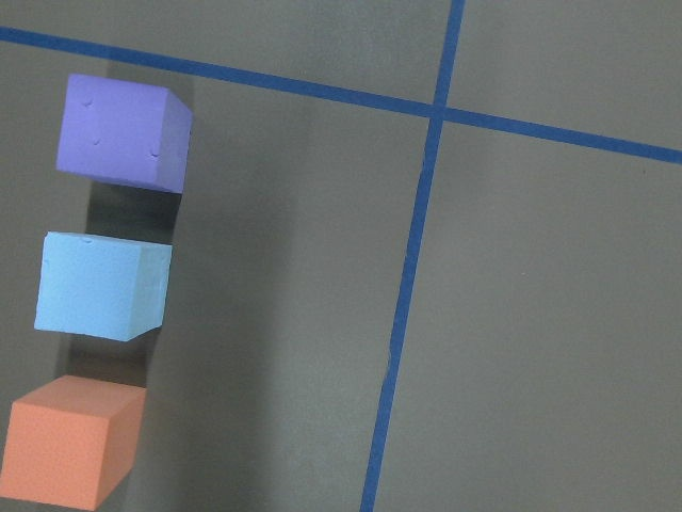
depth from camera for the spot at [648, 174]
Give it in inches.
15.0in.
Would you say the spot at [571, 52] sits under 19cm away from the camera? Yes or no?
No.
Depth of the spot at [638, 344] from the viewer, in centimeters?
38.4cm.
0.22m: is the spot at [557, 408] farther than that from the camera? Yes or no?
Yes.
